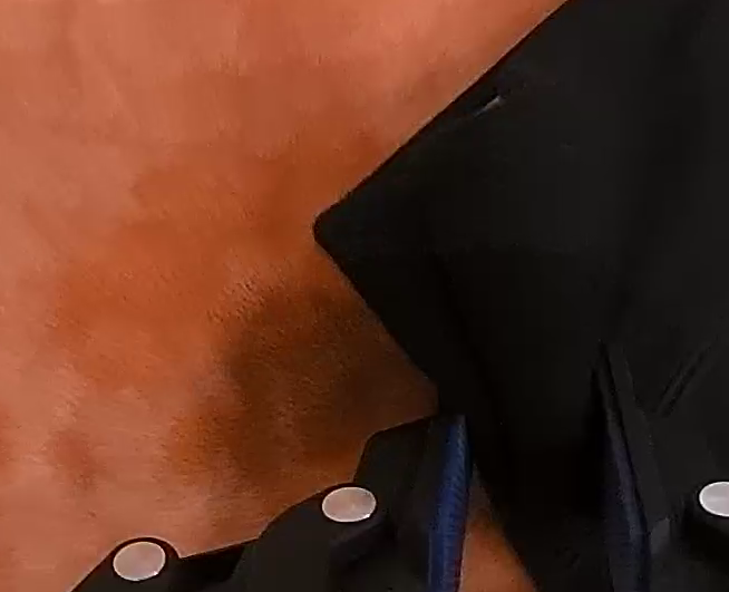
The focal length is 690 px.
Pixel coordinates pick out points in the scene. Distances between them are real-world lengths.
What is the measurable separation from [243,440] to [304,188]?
0.05 meters

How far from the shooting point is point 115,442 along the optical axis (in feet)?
0.39

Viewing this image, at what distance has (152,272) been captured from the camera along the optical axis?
12.6 centimetres

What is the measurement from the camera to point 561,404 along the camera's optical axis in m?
0.11

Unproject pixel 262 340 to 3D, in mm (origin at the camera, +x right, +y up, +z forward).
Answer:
(-19, -8, 127)

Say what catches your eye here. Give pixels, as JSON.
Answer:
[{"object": "orange blanket", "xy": [80, 120]}]

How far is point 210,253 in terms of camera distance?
129mm

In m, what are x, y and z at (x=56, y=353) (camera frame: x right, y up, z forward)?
(-0.058, -0.012, 0.120)

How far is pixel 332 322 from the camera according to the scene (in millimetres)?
130

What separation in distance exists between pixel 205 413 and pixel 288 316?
2.4 centimetres

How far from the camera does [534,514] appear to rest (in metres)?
0.12

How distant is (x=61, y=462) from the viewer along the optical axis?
0.12m

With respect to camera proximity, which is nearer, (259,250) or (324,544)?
(324,544)

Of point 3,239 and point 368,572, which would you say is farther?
point 3,239

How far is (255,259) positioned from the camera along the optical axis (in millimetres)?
130

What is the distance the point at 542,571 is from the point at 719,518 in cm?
5.2

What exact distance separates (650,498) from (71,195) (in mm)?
114
